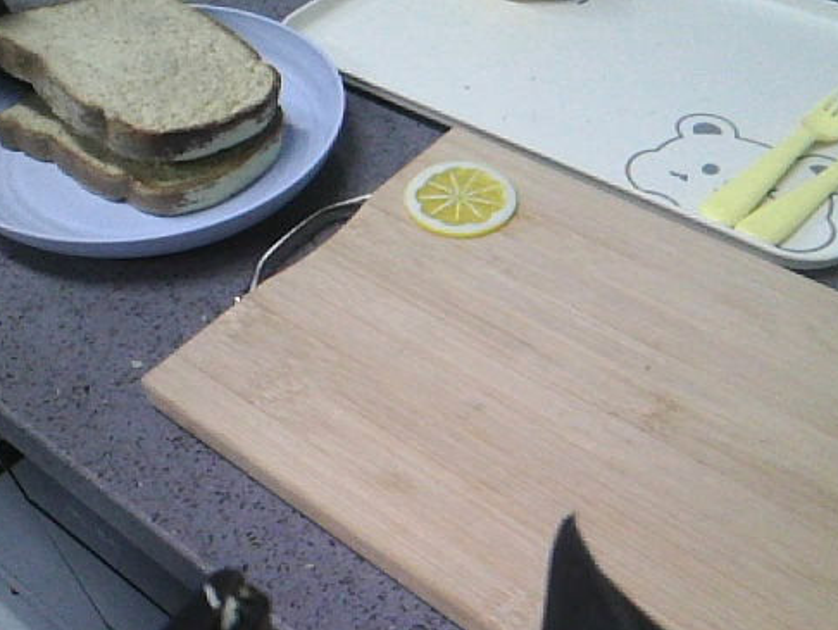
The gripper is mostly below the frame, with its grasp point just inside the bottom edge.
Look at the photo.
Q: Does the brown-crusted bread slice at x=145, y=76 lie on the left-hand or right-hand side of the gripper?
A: left
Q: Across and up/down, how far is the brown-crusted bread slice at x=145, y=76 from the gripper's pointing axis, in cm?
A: 12.9 left, 6.9 up
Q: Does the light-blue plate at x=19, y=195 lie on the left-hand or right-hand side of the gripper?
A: left
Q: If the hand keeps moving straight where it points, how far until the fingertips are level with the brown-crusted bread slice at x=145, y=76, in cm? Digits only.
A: 37.1
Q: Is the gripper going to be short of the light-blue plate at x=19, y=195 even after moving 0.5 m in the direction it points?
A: No
